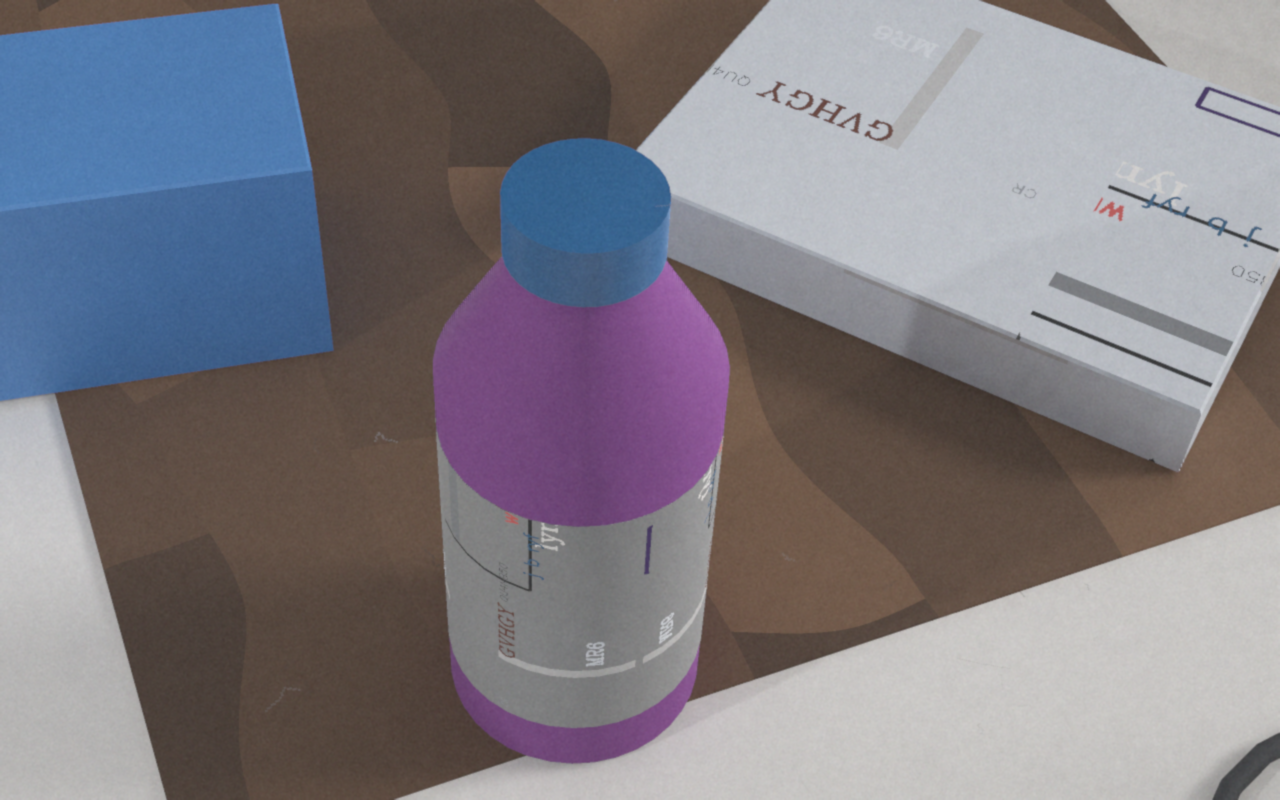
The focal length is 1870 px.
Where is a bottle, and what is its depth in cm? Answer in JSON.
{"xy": [578, 462], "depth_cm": 34.1}
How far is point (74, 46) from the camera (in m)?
0.475
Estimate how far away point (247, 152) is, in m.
0.451
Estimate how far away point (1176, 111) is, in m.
0.540
